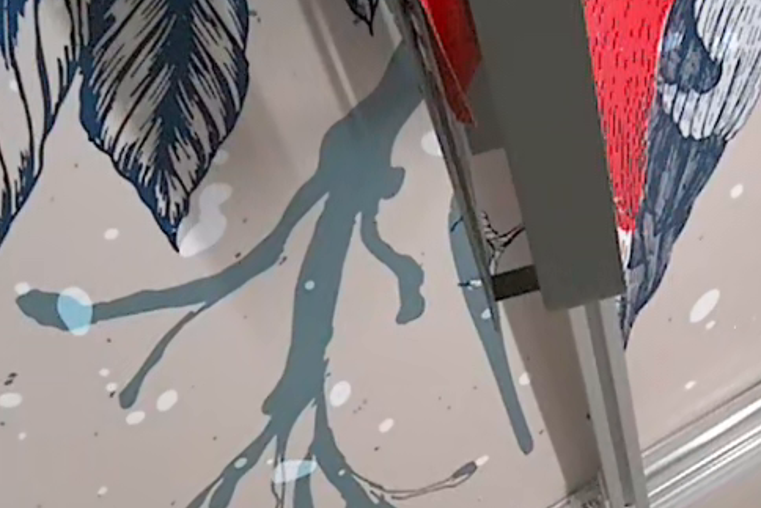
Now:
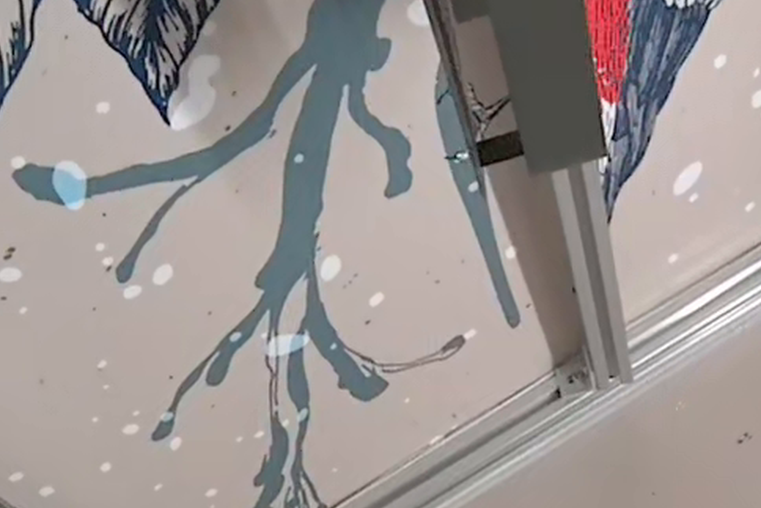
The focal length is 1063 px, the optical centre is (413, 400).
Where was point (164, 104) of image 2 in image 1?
[173, 231]
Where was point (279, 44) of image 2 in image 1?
[291, 173]
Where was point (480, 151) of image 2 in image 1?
[494, 283]
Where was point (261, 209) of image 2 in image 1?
[270, 335]
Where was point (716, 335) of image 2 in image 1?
[735, 463]
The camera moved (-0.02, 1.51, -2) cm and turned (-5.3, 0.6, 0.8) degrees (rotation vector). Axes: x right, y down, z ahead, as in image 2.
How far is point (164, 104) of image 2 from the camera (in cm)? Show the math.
In image 1: (173, 231)
Lens distortion: small, but non-square pixels can throw off triangulation
Estimated depth ≈ 56.1 cm
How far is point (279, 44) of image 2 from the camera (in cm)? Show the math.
In image 1: (291, 173)
Lens distortion: small, but non-square pixels can throw off triangulation
Estimated depth ≈ 56.9 cm
